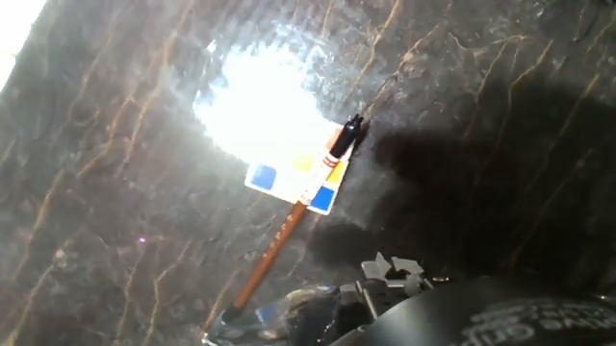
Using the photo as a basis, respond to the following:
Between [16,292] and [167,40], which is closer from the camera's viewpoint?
[167,40]

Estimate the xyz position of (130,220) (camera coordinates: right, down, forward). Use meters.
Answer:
(-0.137, 0.033, 0.326)

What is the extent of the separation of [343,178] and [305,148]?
0.04 m

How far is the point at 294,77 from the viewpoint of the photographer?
0.31 m

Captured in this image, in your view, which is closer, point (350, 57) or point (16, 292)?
point (350, 57)

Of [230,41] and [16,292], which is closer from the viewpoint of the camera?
[230,41]

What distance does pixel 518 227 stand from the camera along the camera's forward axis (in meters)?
0.32

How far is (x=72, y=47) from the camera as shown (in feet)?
1.03

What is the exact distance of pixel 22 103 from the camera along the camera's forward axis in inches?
12.55

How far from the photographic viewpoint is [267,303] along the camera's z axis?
1.082 ft

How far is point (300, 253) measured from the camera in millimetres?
325

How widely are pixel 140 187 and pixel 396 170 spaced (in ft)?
0.62

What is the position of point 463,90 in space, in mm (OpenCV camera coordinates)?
(106, -61, 312)

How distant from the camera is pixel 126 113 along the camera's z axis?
1.044 feet

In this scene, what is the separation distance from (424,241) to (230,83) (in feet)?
0.60

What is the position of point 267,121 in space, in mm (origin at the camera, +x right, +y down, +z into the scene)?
(-34, -40, 317)

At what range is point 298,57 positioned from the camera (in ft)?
1.02

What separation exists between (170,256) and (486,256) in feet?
0.77

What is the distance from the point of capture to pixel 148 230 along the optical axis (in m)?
0.33

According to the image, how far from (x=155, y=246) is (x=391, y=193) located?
180 mm
